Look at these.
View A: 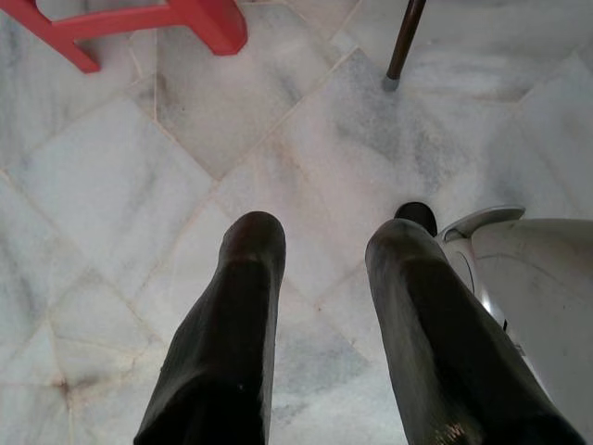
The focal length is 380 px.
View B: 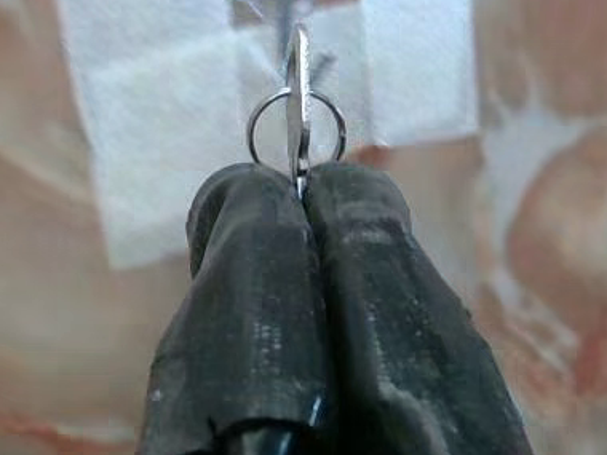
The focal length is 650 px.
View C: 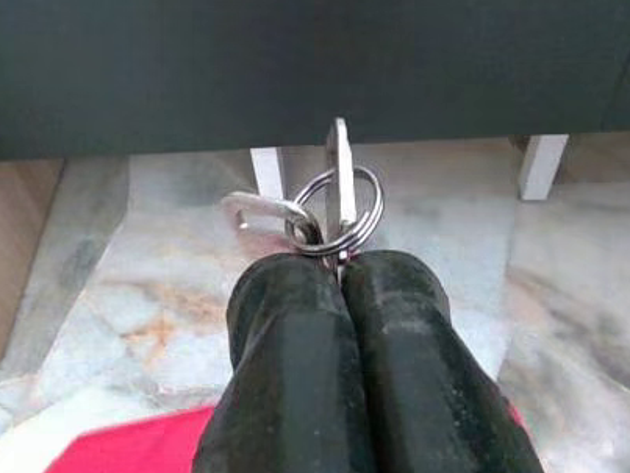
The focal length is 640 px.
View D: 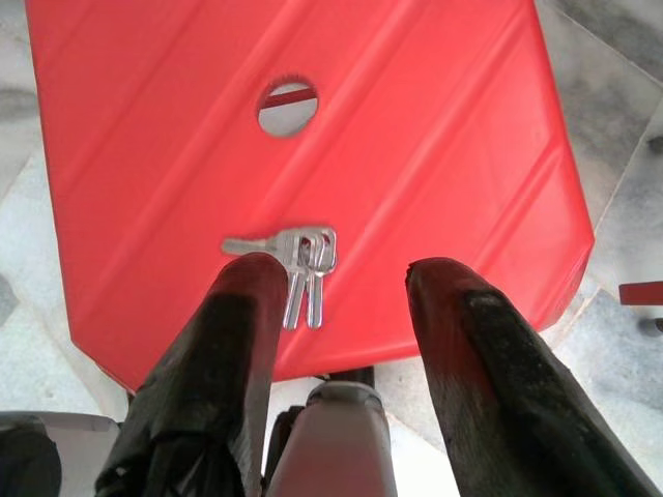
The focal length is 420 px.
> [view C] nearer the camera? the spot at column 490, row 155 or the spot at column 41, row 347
the spot at column 41, row 347
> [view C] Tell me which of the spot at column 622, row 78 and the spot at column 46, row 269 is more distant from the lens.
the spot at column 46, row 269
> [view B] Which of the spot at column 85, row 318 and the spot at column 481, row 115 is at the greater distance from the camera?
the spot at column 481, row 115
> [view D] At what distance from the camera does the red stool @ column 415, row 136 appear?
8.0 inches
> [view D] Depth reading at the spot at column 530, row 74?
7.9 inches
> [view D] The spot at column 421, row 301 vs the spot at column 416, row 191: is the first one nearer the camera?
yes
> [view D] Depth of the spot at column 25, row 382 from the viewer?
26.5 inches
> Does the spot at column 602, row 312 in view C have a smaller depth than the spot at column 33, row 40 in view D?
no
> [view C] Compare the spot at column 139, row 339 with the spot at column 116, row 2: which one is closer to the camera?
the spot at column 116, row 2
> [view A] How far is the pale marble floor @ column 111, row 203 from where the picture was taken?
27.5 inches
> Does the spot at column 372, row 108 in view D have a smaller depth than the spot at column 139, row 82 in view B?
no
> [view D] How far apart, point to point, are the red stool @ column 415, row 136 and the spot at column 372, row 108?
1.0 inches
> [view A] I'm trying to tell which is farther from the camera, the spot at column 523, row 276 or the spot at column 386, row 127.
the spot at column 386, row 127
